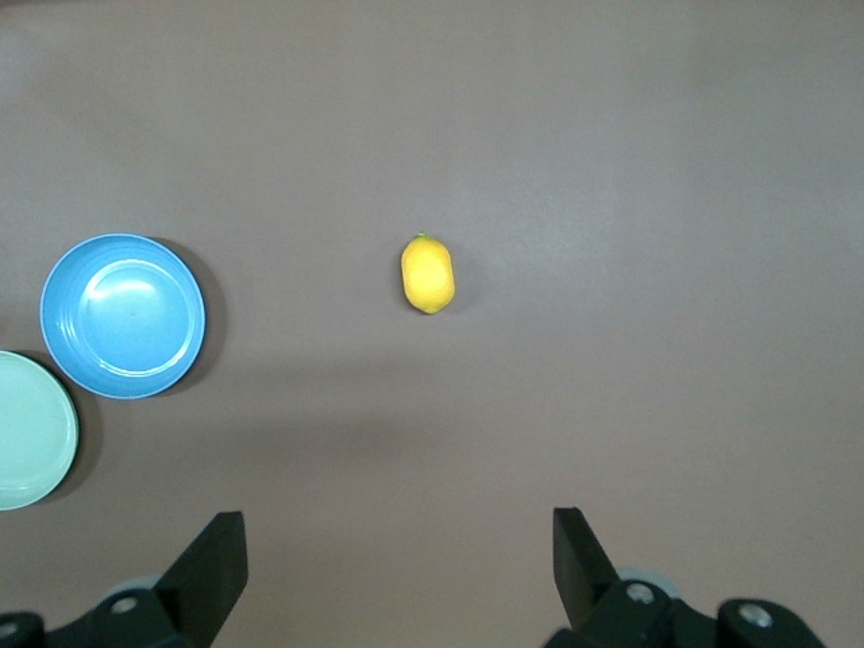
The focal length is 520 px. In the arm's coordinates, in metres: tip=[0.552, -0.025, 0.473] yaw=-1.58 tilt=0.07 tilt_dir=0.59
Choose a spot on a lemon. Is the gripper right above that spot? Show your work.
Lemon: at (427, 266)
Going straight down, the gripper lands at: (437, 350)
Offset right in the image ≈ -0.008 m
Offset up in the image ≈ 0.099 m
Image right, in the arm's axes = (cos(yaw), sin(yaw)) = (cos(-1.58), sin(-1.58)) = (-0.009, -1.000)
Image up, in the arm's axes = (-sin(yaw), cos(yaw)) = (1.000, -0.009)
Move = offset right × image right + offset up × image up = -0.008 × (-0.009, -1.000) + 0.099 × (1.000, -0.009) = (0.099, 0.007) m
Goal = tip + move = (0.552, -0.025) + (0.099, 0.007) = (0.651, -0.018) m
Distance to move = √(0.099² + 0.007²) = 0.099 m
Lined up (within 0.02 m)? 0.099 ≥ 0.02, so no
